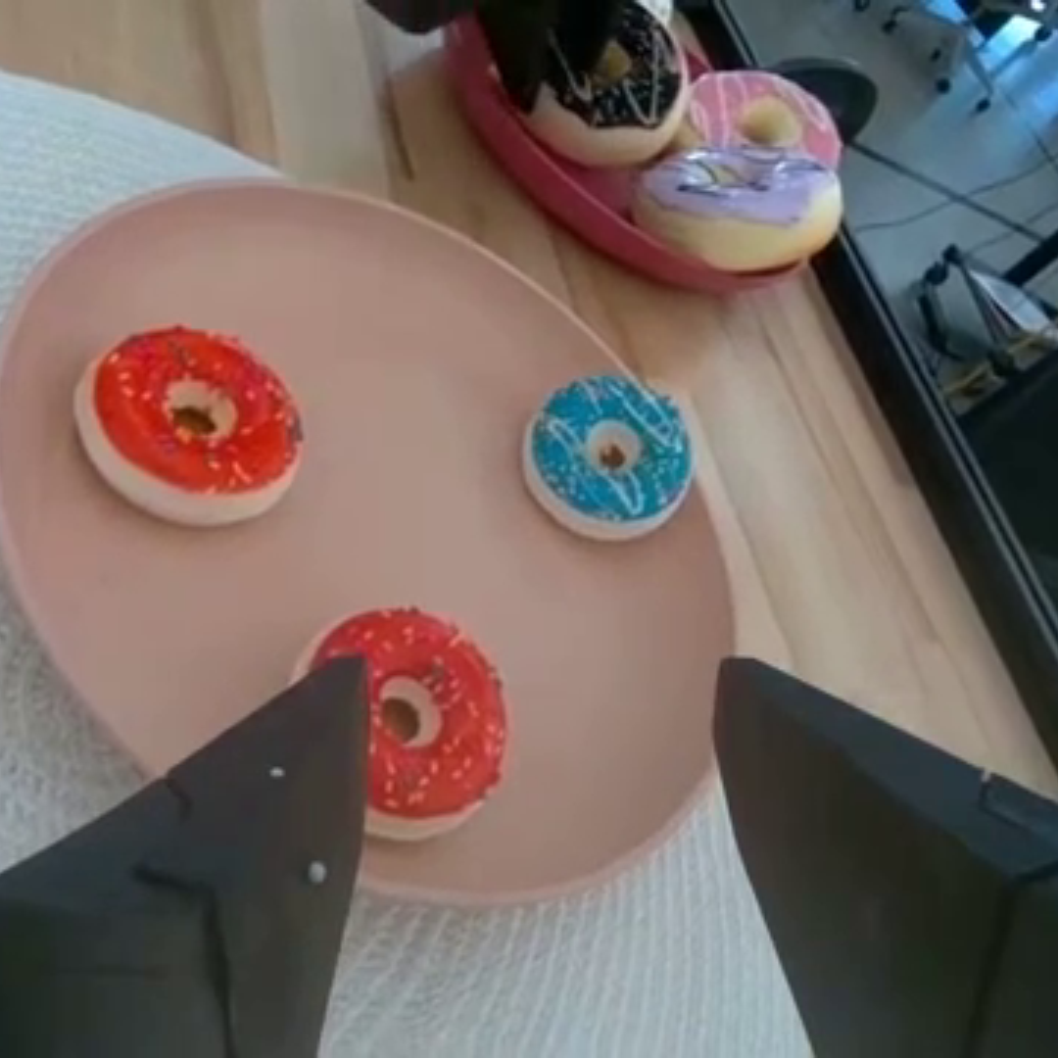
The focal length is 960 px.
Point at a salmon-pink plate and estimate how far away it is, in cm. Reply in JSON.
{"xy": [418, 342], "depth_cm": 28.0}
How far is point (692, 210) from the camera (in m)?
0.355
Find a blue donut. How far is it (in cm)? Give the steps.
Location: (606, 439)
Edges: (530, 449), (689, 449)
Apparent size = 689 - 530 = 159 px
Real size ≈ 4.5 cm
Distance = focal length · real size / apparent size = 960 · 4.5 / 159 = 27.2 cm
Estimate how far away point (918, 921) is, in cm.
7.0
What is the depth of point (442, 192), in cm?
34.7
